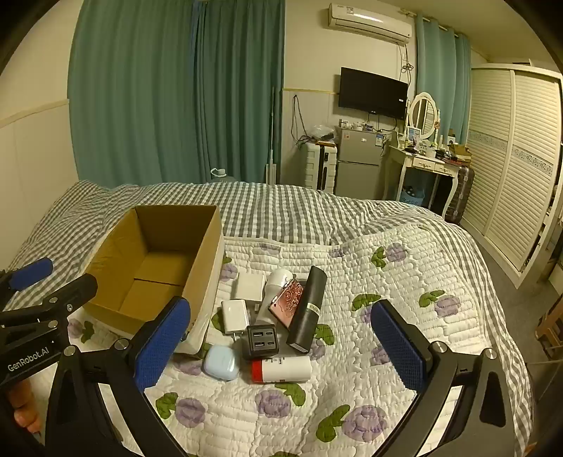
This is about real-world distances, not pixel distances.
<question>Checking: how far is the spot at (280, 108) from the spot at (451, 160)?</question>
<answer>1.83 meters</answer>
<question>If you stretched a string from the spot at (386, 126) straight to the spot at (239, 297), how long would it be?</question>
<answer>2.32 meters</answer>
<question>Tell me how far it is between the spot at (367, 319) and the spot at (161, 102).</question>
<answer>1.92 meters</answer>
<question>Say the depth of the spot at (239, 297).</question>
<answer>0.34 meters</answer>
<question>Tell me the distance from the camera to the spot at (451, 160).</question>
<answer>1.58 meters</answer>
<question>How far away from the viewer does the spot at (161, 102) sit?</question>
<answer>1.30 meters</answer>
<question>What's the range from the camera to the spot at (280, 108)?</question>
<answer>1.94 meters</answer>
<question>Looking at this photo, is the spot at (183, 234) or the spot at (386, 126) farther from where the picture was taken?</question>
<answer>the spot at (386, 126)</answer>
